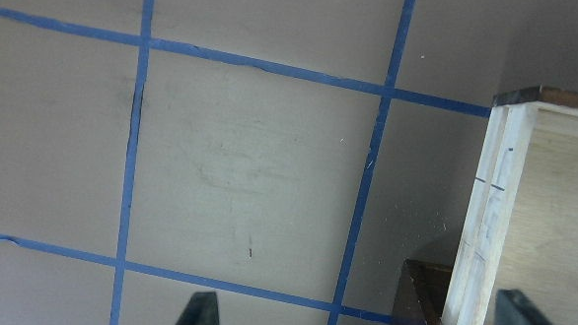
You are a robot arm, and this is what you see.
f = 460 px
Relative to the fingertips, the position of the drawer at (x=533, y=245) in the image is higher.
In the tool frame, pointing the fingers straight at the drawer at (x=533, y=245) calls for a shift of 13 centimeters to the right and 4 centimeters down.
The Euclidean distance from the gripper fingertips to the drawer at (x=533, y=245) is 22 centimeters.
